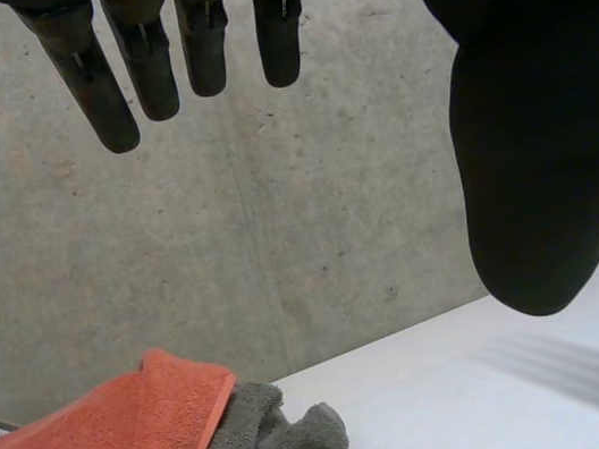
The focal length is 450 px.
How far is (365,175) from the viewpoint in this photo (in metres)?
0.79

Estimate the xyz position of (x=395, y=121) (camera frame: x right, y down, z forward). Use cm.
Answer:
(17.3, -18.6, 81.5)

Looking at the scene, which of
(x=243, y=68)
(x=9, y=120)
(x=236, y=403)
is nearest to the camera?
(x=236, y=403)

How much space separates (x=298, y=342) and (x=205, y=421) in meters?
0.39

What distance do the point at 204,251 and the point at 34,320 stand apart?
0.26 metres

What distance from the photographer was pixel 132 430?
1.158 feet

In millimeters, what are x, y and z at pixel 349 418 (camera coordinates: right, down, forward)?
(61, 236, 534)

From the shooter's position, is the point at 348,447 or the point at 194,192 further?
the point at 194,192

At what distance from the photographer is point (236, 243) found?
715 millimetres

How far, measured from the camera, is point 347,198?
0.78m

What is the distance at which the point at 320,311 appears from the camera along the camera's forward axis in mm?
760

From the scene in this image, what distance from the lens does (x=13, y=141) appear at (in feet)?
2.01

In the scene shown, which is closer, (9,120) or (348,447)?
(348,447)

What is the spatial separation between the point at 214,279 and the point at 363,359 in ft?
0.89

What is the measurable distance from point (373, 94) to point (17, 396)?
738 mm

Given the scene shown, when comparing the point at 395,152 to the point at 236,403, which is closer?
the point at 236,403

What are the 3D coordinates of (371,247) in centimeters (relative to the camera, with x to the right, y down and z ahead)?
(12.7, 4.2, 79.4)

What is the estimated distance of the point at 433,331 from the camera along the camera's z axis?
2.469ft

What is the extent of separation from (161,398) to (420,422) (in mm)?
283

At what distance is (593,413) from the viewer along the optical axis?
42.7 cm

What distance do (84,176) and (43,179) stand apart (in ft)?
0.18

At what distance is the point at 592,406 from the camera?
437 millimetres

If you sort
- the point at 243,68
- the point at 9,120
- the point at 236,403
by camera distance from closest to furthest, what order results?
the point at 236,403 → the point at 9,120 → the point at 243,68
